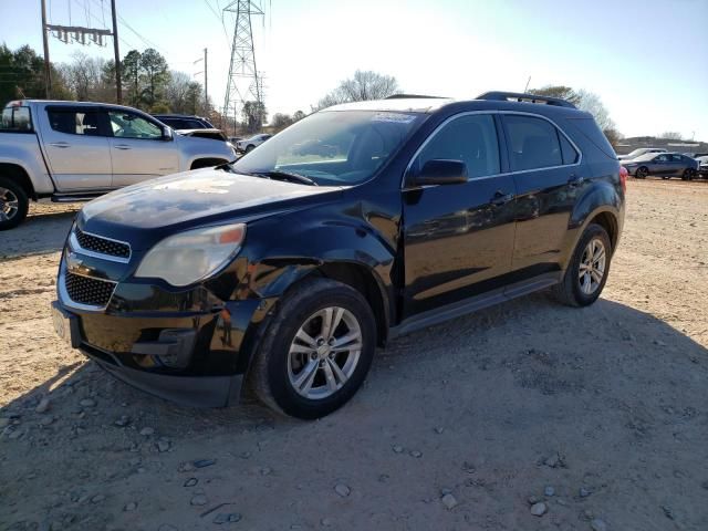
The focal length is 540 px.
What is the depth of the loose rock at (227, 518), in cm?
235.7
